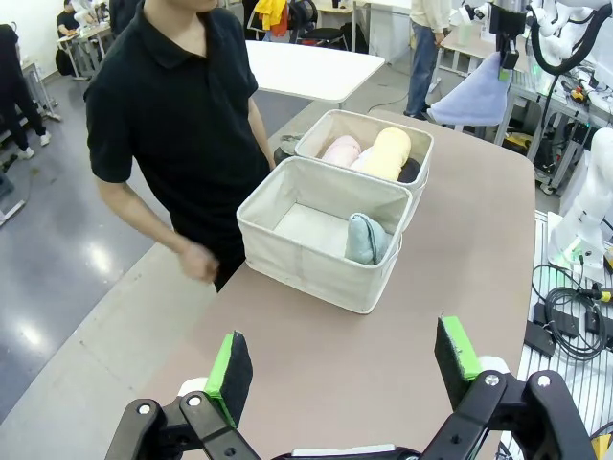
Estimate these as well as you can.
Please compute the straight-line distance between the surface at (x=58, y=327) and the surface at (x=479, y=99). Roughly is fine. Straight-line distance, the surface at (x=58, y=327) to the surface at (x=479, y=99): 2125 mm.
Depth comparison between the surface at (x=521, y=273) and the surface at (x=108, y=372): which is farther? Measured from the camera, the farther of the surface at (x=521, y=273) and the surface at (x=108, y=372) is the surface at (x=108, y=372).
How far does the surface at (x=394, y=183) lie from the point of view of this shot? Roughly is fine. The surface at (x=394, y=183) sits 664 mm from the camera.
What's the range from the camera to the surface at (x=58, y=327)? Roughly is fine. The camera is separated from the surface at (x=58, y=327) by 1535 mm.
Looking at this photo, would you say the surface at (x=348, y=142) is nearer to the camera than the surface at (x=479, y=99)? no
How long would a straight line from the surface at (x=351, y=323) to the surface at (x=521, y=273) be? Roughly is fine. Measured in 3D, the distance from the surface at (x=351, y=323) to the surface at (x=521, y=273) is 415 mm.
